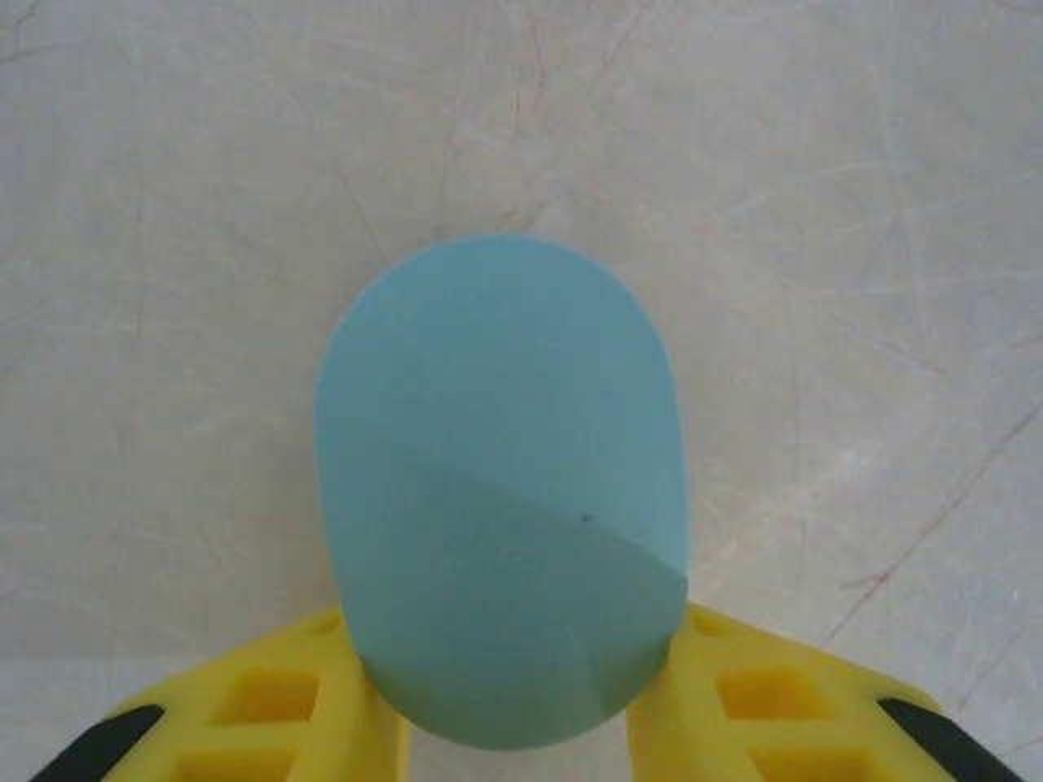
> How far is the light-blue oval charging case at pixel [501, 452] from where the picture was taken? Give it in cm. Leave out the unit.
6.8
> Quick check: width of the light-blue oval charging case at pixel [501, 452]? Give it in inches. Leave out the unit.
1.6
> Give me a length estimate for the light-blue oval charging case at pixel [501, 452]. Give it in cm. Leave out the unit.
5.8
